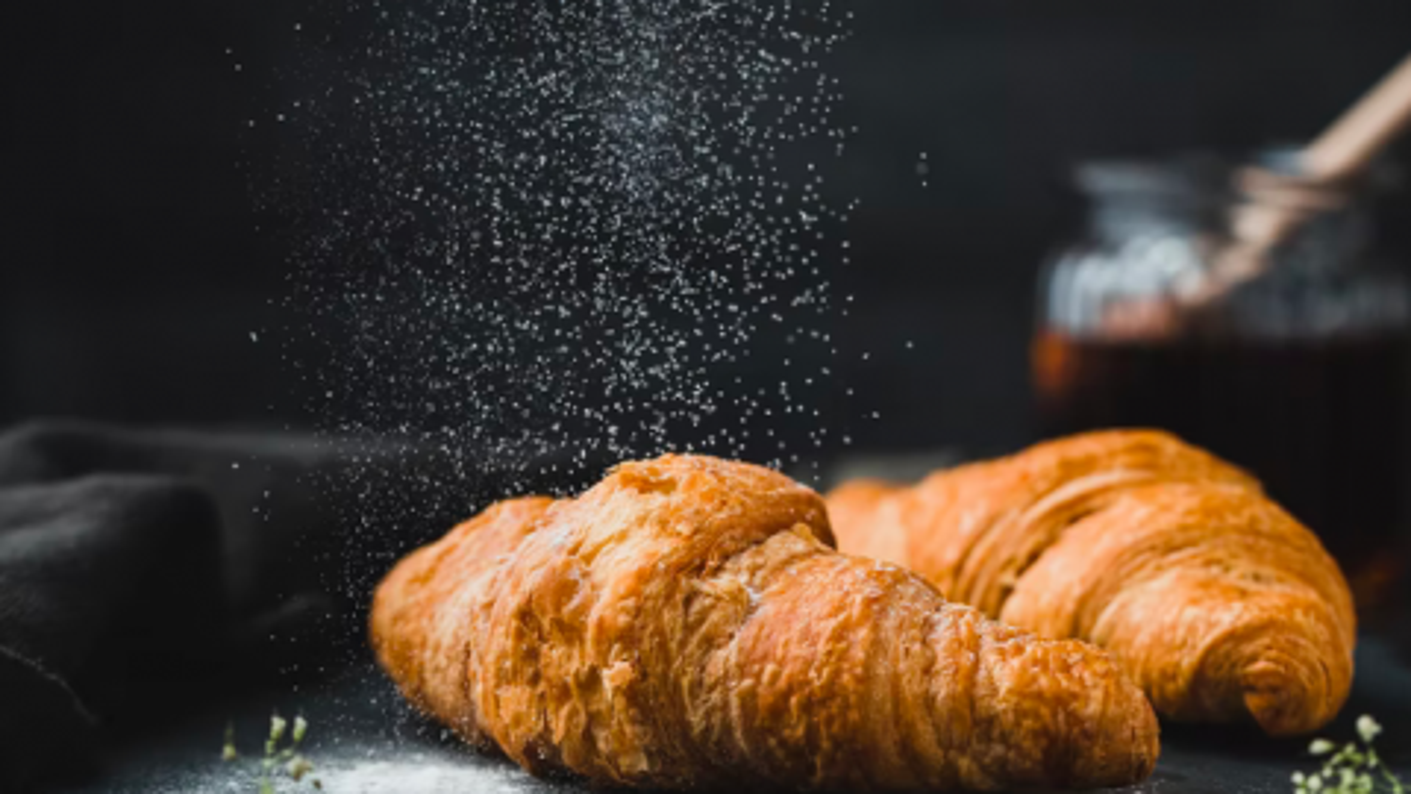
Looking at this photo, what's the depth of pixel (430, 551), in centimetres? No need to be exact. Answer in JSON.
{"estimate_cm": 52}
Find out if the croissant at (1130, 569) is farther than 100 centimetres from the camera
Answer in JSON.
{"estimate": false}
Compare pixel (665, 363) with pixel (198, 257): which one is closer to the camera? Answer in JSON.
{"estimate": "pixel (665, 363)"}
